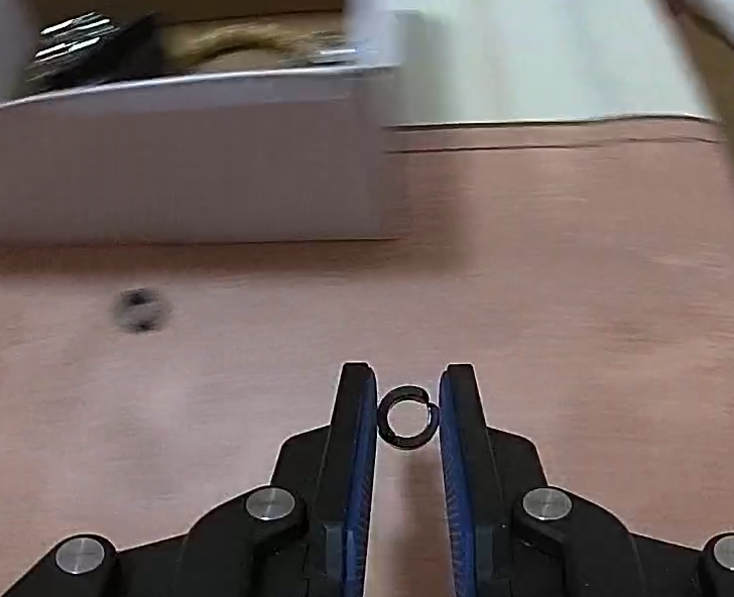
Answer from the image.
The surface at x=567, y=465 to the surface at x=515, y=143, how far in inches?
=> About 4 inches, straight-line.
Is the distance from the camera to the surface at x=514, y=575 greater than the distance to the surface at x=171, y=175?
=> No.
The surface at x=515, y=143 nearer to the lens than the surface at x=567, y=465?
=> No.
From the camera's point of view, is the surface at x=418, y=98 or the surface at x=679, y=285 farther away?
=> The surface at x=418, y=98, it's more distant.
Please report the distance between the lens and the surface at x=275, y=268. Measure in inches.
=> Roughly 8 inches.
